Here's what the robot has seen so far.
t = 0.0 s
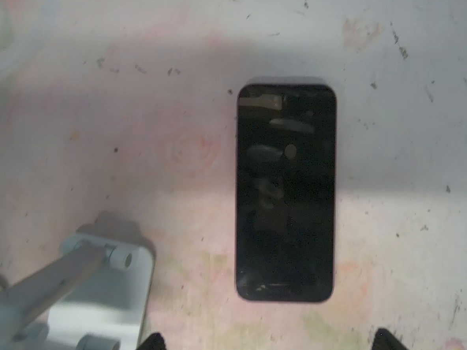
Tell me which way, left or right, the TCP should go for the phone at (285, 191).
Right

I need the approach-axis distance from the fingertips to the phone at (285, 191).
Around 10.9 centimeters

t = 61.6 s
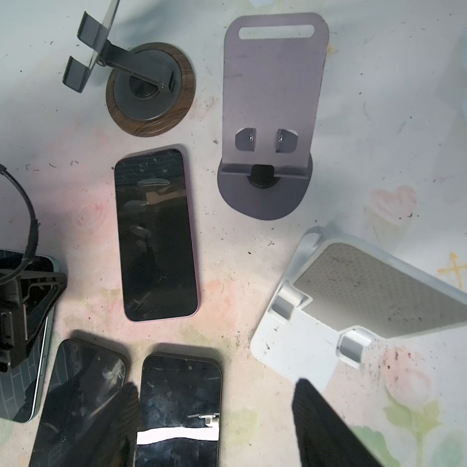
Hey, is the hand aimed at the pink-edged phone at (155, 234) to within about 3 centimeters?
No

